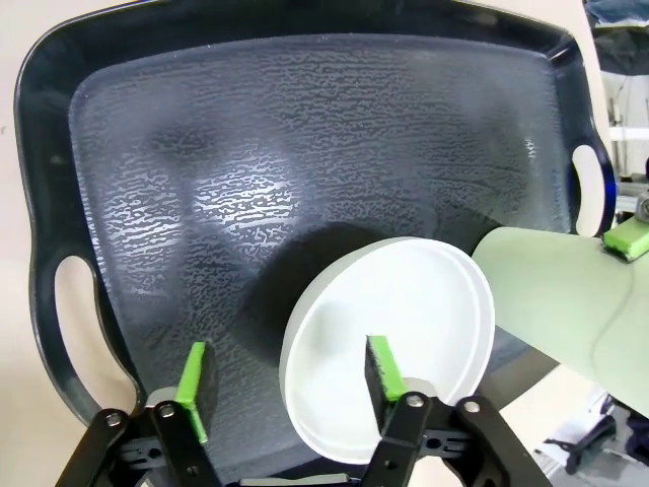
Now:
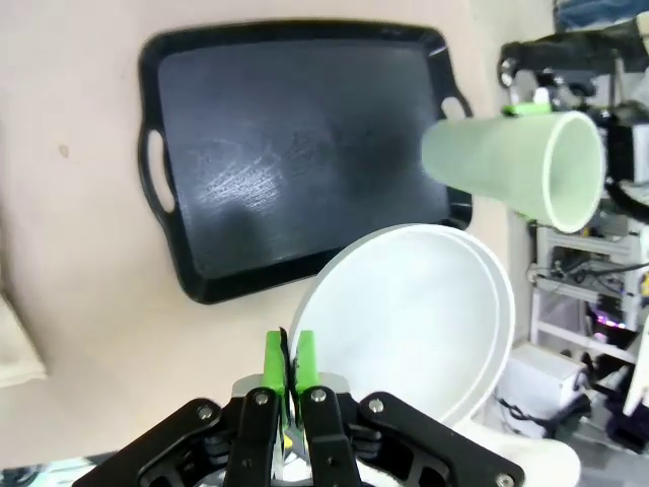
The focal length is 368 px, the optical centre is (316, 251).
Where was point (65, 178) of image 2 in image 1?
out of view
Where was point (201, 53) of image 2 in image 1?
[160, 59]
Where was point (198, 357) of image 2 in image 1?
out of view
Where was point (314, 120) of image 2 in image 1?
[401, 199]
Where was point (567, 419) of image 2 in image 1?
[592, 444]
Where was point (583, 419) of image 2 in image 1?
[607, 443]
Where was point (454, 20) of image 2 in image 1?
[572, 20]
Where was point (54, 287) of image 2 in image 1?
out of view
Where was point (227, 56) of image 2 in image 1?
[219, 64]
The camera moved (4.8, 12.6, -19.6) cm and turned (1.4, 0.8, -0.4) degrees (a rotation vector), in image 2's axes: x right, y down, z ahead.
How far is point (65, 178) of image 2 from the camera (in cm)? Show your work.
Same point in image 1: out of view, so can't triangulate
Estimated depth ≈ 31.5 cm
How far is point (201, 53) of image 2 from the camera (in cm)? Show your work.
Same point in image 1: (160, 59)
Lens distortion: too large to triangulate
Estimated depth ≈ 34.5 cm
